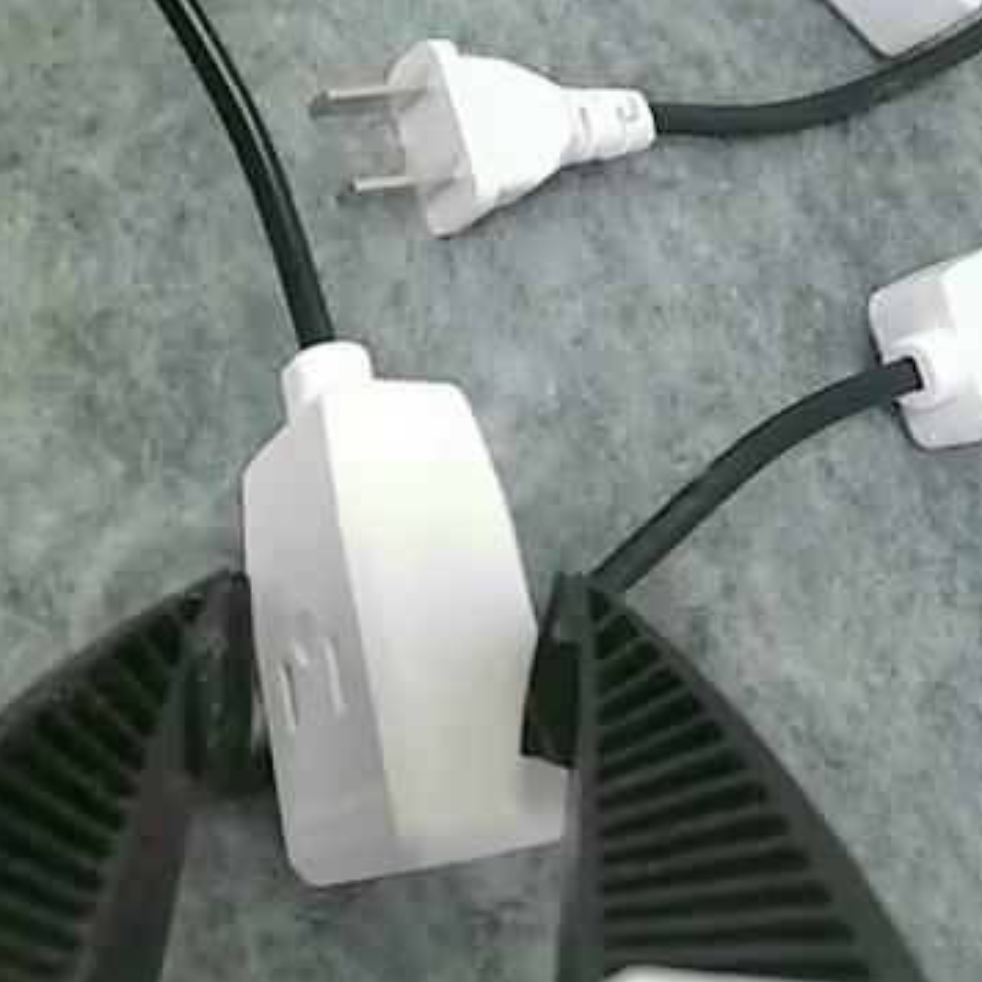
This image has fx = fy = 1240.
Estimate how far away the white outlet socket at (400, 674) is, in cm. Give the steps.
Actual size ≈ 5.4 cm
Endpoints: (350, 345), (430, 868)
Size in pixels = sqrt((430 - 350)^2 + (868 - 345)^2) = 529 px
Depth = focal length * actual size / size in pixels = 1240 * 5.4 / 529 = 12.7 cm
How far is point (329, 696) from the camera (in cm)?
12.5
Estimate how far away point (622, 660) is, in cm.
11.4
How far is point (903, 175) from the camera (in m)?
0.224
